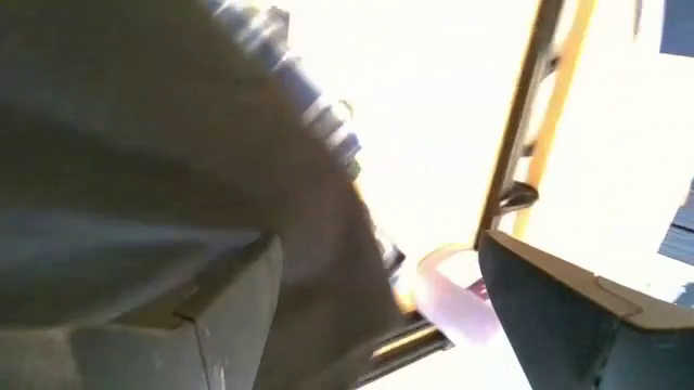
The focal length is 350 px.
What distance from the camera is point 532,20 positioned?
15.53 inches

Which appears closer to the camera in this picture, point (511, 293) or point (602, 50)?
point (511, 293)

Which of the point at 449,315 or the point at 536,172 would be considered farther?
the point at 536,172

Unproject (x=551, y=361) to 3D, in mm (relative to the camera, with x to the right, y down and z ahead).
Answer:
(45, 36, 75)

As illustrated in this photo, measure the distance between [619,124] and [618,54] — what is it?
13.1cm

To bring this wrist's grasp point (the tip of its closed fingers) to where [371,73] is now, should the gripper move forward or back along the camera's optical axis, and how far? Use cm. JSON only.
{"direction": "forward", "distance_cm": 20.0}

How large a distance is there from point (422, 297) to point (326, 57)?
11.75 inches

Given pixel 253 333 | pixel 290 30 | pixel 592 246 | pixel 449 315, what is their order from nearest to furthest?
pixel 253 333 → pixel 290 30 → pixel 449 315 → pixel 592 246

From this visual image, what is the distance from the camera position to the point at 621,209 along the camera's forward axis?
0.698m

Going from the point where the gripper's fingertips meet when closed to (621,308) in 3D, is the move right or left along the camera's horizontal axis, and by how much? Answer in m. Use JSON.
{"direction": "right", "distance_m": 0.038}

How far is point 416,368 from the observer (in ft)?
1.698

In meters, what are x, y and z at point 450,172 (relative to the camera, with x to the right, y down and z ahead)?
(0.125, -0.026, 0.417)

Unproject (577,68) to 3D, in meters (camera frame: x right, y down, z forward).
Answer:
(0.289, -0.157, 0.432)

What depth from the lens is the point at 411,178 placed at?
0.386m

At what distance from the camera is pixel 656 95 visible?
0.581 metres

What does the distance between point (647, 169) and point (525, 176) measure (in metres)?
0.408

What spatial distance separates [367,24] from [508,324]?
265mm

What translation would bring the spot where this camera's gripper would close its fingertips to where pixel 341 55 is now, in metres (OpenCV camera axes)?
(-0.014, -0.133, 0.179)

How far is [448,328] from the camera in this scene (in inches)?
15.65

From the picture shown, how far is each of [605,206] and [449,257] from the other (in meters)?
0.413

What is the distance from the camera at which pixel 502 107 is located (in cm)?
42.3

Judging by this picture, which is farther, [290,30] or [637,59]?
[637,59]

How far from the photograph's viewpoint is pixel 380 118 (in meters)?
0.333

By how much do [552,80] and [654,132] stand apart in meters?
0.367

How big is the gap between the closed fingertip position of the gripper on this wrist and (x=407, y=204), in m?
0.294

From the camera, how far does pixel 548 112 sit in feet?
1.503

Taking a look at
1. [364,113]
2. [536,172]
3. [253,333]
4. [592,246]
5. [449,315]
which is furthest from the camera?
[592,246]
